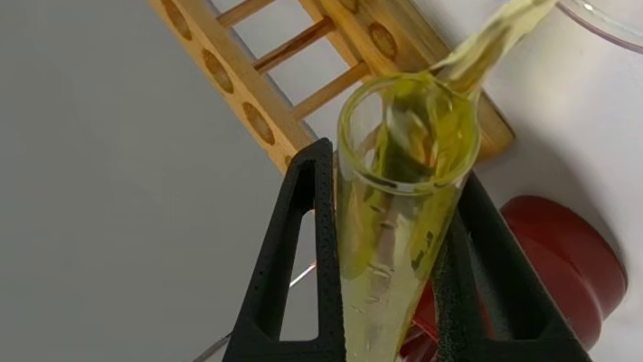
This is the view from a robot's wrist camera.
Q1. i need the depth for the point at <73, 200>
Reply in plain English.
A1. Along the camera's viewing axis, the point at <73, 200> is 41.7 centimetres out.

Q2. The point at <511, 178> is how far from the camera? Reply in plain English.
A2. The distance between the lens and the point at <511, 178> is 28.3 centimetres.

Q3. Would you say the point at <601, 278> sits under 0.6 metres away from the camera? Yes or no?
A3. yes

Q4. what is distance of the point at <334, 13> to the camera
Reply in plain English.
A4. The point at <334, 13> appears at a camera distance of 29.4 centimetres.

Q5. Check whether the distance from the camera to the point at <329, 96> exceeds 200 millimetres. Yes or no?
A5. yes

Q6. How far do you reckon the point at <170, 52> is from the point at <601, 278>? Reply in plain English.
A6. From the point at <170, 52> to the point at <601, 278> it is 34.5 centimetres.

